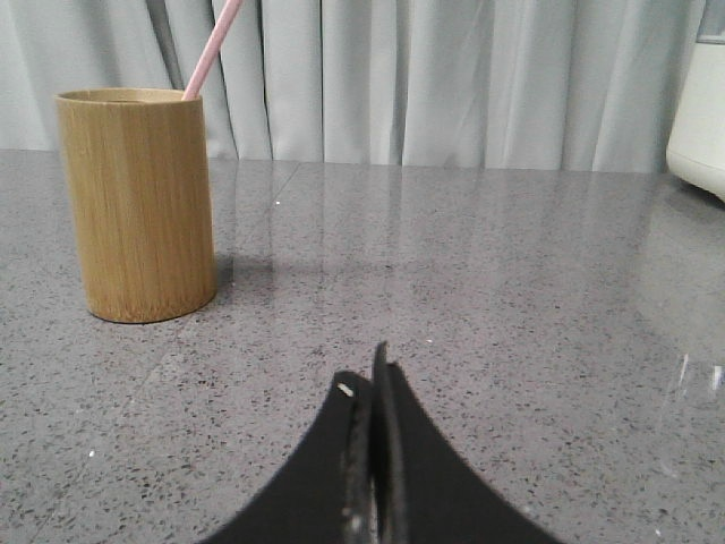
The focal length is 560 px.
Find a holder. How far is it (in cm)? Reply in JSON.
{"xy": [138, 204], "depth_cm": 31.3}
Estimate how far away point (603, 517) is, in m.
0.21
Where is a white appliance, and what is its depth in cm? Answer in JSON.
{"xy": [699, 98], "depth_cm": 60.8}
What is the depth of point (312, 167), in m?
0.74
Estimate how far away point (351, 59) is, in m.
0.72
